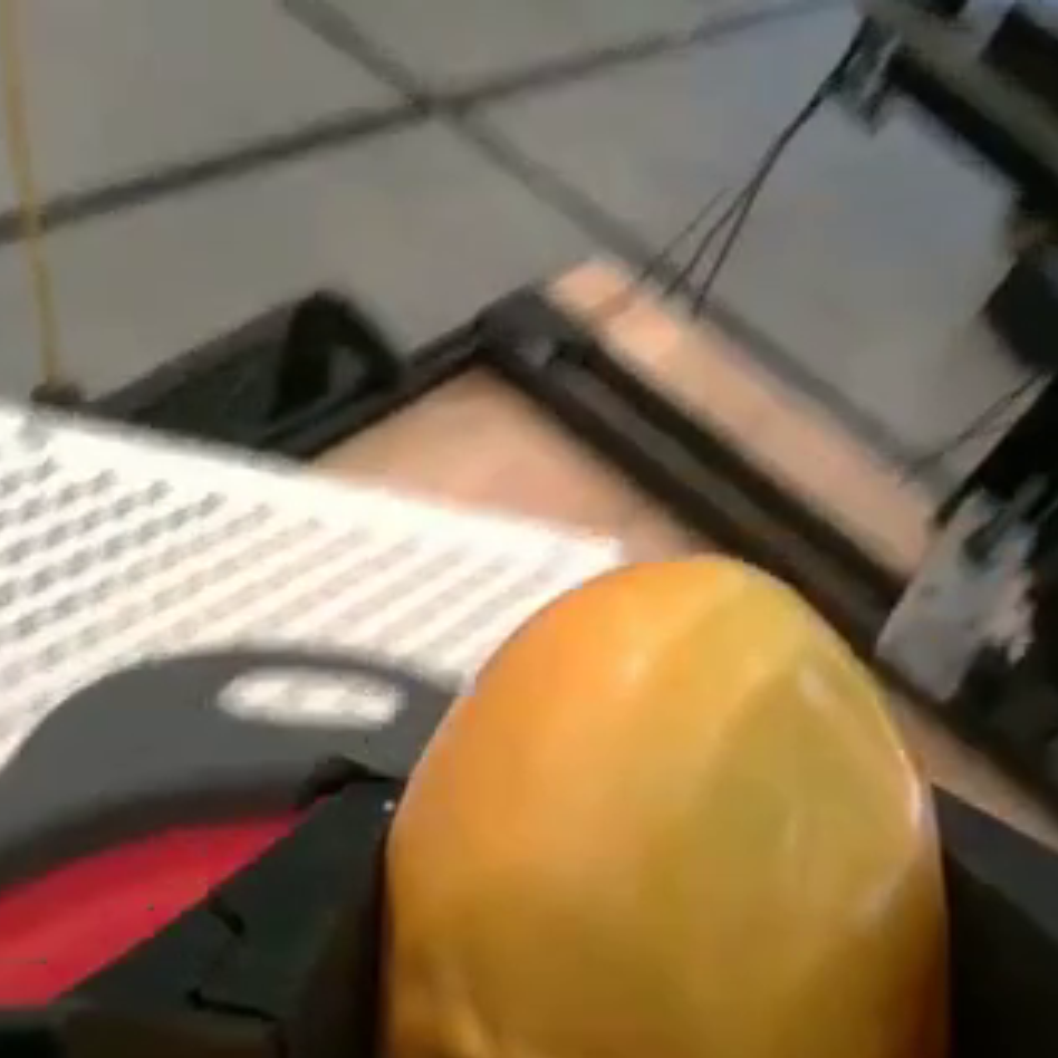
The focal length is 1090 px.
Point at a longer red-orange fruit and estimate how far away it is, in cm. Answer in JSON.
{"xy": [667, 972], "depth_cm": 6.7}
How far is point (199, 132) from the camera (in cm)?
223.3
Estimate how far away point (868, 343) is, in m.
2.665
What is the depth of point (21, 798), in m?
0.174
